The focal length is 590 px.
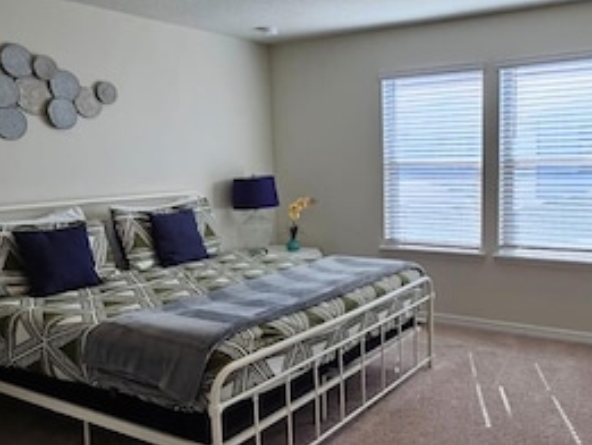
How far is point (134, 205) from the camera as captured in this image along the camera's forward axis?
455 cm

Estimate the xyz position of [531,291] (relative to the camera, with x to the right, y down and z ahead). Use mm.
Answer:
(1822, 532, 4294)

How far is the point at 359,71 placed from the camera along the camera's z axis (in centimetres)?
504

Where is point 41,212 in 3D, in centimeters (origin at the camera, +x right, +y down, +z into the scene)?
(-155, -5, 401)

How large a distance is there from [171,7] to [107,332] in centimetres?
257

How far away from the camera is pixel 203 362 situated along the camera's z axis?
2261mm

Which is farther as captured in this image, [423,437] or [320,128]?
[320,128]

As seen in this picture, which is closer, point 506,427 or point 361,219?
point 506,427

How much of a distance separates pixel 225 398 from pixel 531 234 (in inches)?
116

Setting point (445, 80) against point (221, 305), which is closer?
point (221, 305)

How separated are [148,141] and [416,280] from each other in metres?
2.33

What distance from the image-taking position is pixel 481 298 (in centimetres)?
456

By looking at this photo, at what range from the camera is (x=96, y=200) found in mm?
4272

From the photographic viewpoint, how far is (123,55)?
14.8ft

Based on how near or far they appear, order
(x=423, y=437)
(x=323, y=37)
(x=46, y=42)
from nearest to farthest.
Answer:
(x=423, y=437)
(x=46, y=42)
(x=323, y=37)

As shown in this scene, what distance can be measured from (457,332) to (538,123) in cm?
171

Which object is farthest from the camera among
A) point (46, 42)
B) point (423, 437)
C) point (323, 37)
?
point (323, 37)

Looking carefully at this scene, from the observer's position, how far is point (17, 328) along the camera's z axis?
2.99 meters

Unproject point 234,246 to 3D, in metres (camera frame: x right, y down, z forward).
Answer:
(-0.49, 0.22, 5.34)

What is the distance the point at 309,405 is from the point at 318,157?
2.74 metres

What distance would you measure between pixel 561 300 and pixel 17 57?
13.0 feet

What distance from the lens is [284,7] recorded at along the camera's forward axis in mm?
4240

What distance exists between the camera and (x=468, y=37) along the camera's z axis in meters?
4.43
